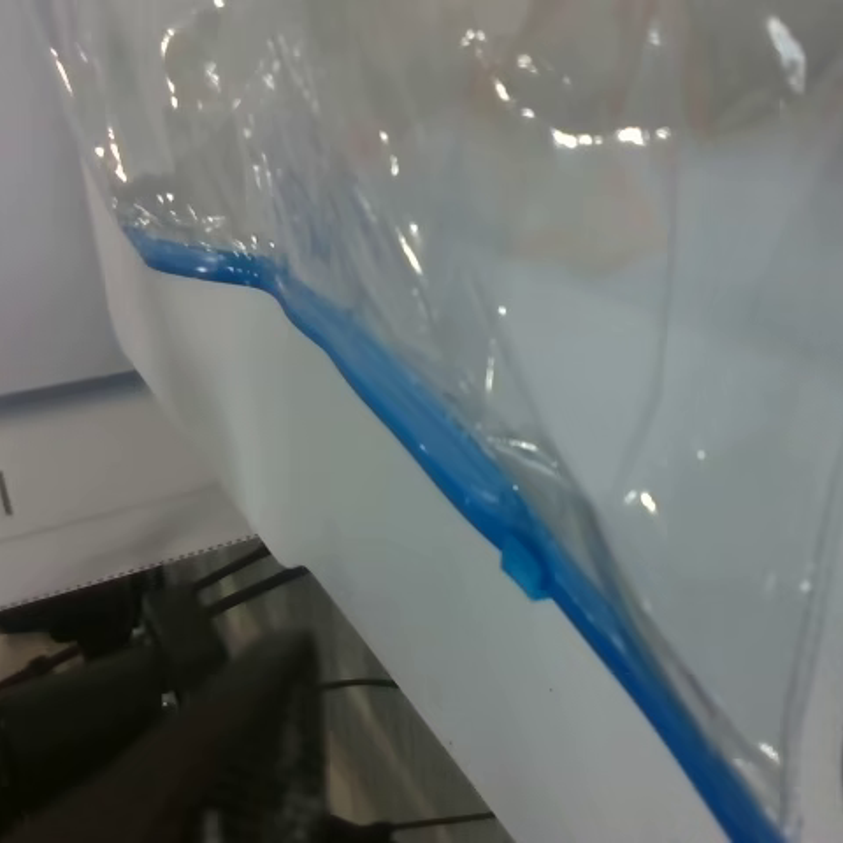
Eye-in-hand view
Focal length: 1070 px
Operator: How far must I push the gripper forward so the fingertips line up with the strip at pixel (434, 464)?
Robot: It's 21.3 cm.
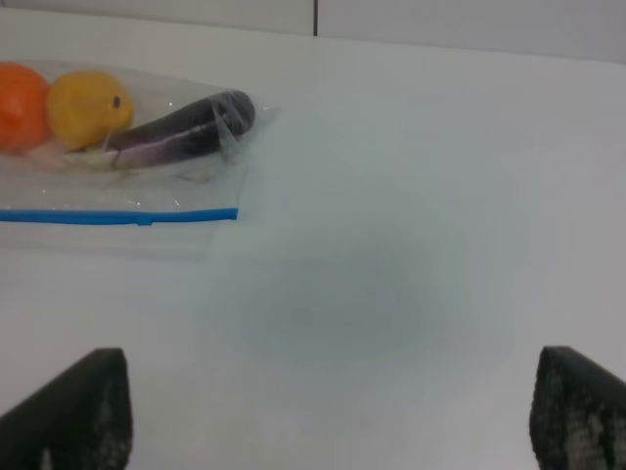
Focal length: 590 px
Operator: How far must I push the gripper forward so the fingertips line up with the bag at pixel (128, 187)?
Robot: It's 40.4 cm.
